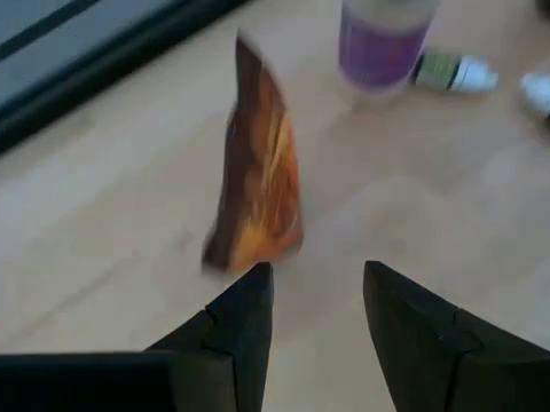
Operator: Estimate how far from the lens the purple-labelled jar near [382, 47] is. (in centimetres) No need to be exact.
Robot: 18 centimetres
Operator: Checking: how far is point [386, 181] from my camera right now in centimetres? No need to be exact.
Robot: 22 centimetres
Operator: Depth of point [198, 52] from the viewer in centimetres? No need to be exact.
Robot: 26 centimetres
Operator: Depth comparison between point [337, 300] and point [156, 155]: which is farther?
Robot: Point [156, 155]
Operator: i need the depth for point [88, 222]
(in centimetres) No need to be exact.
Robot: 24 centimetres
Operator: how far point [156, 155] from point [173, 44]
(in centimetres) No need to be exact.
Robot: 8 centimetres
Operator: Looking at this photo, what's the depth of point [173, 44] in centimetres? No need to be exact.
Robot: 26 centimetres
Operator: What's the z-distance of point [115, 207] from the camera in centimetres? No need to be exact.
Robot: 24 centimetres
